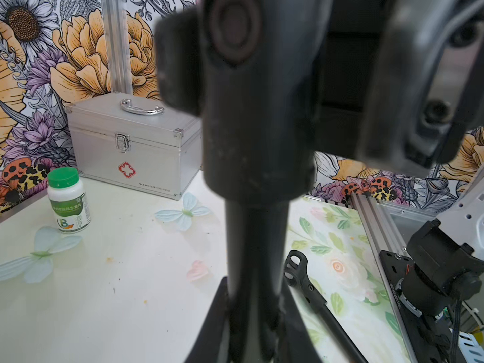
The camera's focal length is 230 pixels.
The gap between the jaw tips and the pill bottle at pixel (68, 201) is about 17 in.
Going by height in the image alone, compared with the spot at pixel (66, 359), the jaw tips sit higher.
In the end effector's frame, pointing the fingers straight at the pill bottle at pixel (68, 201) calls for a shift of 12 in left and 5 in down.
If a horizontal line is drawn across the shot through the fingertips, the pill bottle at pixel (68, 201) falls above it.
